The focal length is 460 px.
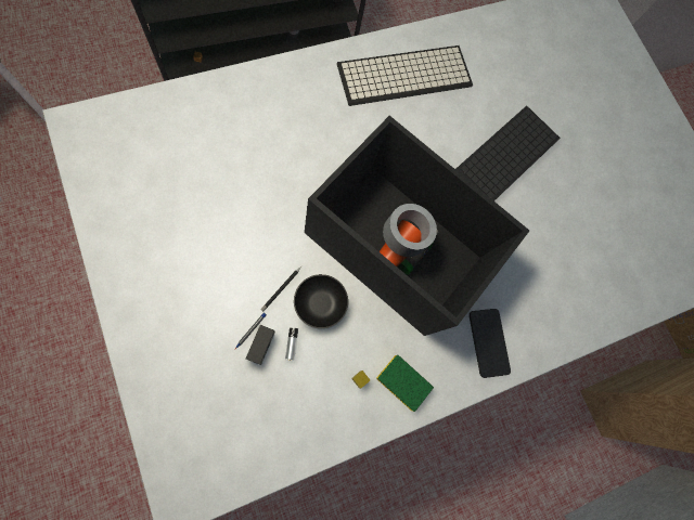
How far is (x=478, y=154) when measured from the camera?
120.7cm

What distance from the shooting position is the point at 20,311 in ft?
5.843

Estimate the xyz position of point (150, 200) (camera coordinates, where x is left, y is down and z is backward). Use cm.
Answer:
(46.6, -14.0, -108.2)

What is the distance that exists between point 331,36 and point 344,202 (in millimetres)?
1118

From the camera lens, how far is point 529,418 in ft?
6.321

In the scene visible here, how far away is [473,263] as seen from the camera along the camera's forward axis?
1.142 meters

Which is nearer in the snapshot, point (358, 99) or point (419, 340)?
point (419, 340)

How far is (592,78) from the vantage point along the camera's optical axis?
1338 millimetres

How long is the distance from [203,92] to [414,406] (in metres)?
0.929

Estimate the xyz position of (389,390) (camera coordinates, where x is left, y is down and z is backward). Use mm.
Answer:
(-97, 295, -1030)

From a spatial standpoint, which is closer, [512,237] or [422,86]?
[512,237]

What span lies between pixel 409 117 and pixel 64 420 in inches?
64.58

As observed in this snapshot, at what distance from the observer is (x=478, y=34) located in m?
1.327

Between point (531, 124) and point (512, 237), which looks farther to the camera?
point (531, 124)

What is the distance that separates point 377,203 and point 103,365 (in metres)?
1.316

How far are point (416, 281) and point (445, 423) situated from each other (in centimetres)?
101.2

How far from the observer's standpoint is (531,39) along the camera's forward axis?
53.00 inches

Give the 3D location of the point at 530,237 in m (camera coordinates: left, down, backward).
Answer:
(-0.476, -0.058, -1.184)

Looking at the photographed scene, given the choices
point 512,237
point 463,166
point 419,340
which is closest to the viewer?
point 512,237

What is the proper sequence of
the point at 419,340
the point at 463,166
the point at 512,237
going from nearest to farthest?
the point at 512,237, the point at 419,340, the point at 463,166

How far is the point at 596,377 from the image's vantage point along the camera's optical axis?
2.009 meters

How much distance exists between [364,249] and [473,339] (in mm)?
392

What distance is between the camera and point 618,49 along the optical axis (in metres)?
1.378
